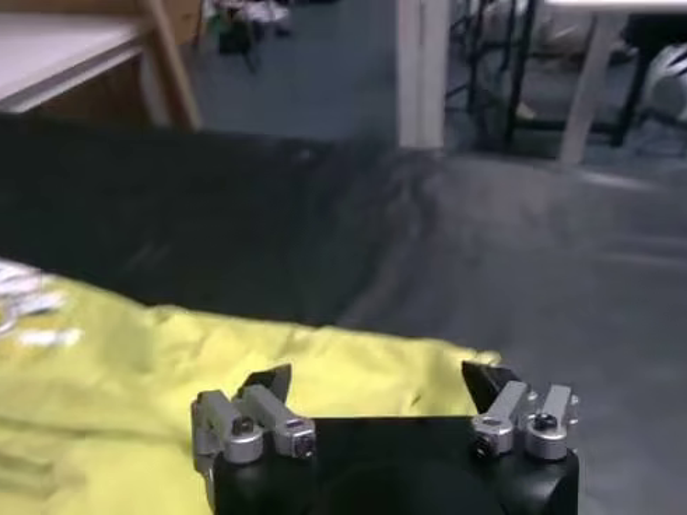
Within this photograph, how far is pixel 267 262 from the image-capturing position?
1.397 ft

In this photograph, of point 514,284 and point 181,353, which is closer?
point 181,353

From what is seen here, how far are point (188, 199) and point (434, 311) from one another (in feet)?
0.994

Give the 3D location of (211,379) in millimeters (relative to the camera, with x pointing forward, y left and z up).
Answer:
(322, 92, -86)

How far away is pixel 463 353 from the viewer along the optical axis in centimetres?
33.4

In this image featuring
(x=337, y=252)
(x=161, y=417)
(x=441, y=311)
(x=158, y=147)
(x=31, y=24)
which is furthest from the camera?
(x=31, y=24)

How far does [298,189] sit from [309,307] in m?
0.182

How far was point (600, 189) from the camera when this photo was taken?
493 mm

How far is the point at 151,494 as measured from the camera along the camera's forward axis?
0.827 feet

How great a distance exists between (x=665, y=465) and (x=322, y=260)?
0.955 ft

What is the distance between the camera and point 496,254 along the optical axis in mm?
420

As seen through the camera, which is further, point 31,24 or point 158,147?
point 31,24

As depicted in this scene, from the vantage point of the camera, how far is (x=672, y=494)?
0.836 ft

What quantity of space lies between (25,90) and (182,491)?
990 mm

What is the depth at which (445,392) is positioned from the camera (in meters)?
0.309

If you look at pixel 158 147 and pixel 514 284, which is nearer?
pixel 514 284

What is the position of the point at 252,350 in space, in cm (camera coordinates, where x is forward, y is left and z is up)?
(34.0, 6.7, -6.9)

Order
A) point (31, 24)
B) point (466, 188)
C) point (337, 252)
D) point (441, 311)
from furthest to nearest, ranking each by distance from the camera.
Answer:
point (31, 24) → point (466, 188) → point (337, 252) → point (441, 311)

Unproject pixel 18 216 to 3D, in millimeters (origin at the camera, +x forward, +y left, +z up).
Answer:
(502, 350, 44)

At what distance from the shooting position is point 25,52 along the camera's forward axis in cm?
103.4

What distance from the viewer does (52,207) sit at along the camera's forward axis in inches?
20.15

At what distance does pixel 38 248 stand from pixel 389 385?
373mm

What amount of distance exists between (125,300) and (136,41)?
1021 millimetres
